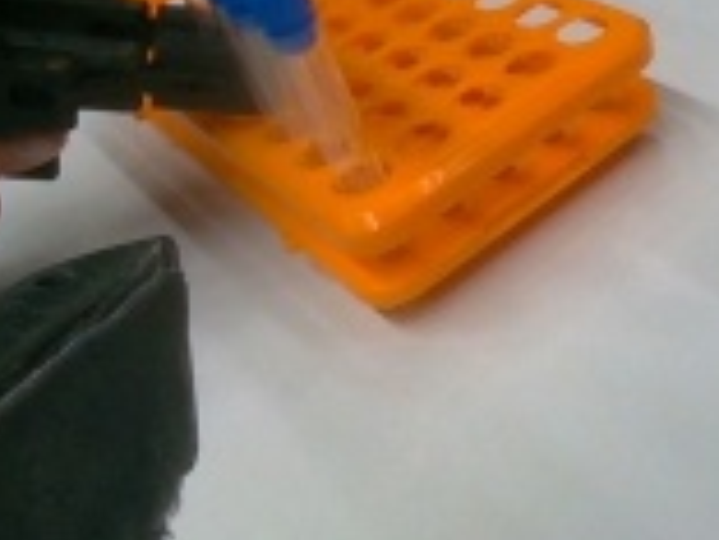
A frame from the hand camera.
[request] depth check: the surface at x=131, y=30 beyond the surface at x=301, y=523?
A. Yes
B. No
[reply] A.
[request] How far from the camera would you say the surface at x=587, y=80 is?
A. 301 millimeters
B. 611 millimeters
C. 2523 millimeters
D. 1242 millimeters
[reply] A.
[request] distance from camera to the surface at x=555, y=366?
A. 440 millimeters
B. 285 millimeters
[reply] B.
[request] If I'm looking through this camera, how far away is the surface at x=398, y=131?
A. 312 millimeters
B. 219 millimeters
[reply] A.
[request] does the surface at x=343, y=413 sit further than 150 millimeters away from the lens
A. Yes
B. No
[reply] A.
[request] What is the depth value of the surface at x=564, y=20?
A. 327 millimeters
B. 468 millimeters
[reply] A.
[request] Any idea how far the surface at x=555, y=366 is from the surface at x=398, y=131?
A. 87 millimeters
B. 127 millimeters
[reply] A.
